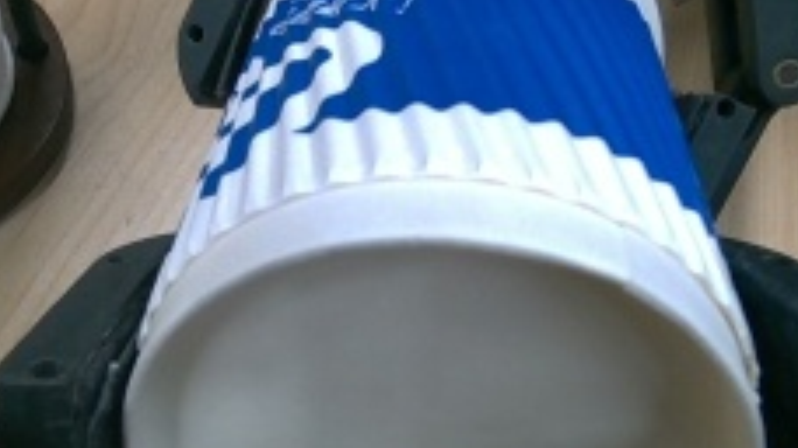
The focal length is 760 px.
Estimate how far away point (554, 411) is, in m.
0.067
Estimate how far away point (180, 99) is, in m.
0.228
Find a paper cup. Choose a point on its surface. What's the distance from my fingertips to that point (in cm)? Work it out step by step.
Where the fingertips would meet: at (423, 292), depth ≈ 11.4 cm
Paper cup: at (446, 442), depth ≈ 6.9 cm
Ahead = object depth − fingertip depth = 6.9 − 11.4 = -4.5 cm
Right of the fingertips ≈ -0.2 cm
Down from the fingertips ≈ 1.1 cm
Straight-line distance = √(ahead² + right² + down²) = √((-4.5)² + (-0.2)² + 1.1²) = 4.6 cm
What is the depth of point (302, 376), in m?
0.067
